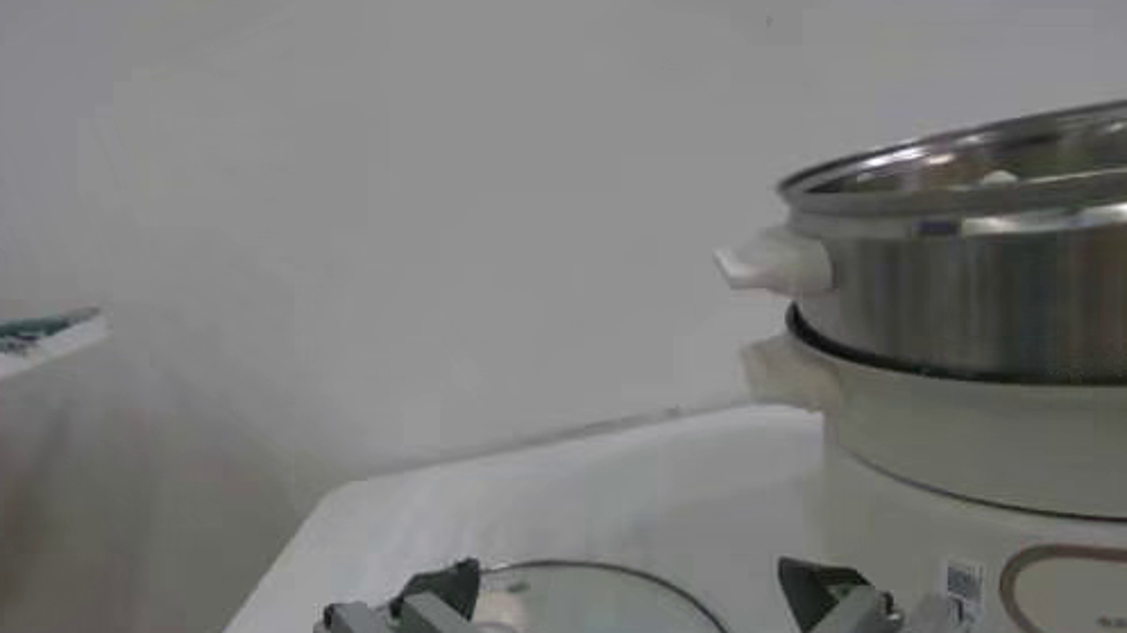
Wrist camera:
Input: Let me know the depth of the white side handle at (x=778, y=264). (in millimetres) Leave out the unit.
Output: 338
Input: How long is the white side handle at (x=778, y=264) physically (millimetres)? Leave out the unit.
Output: 54
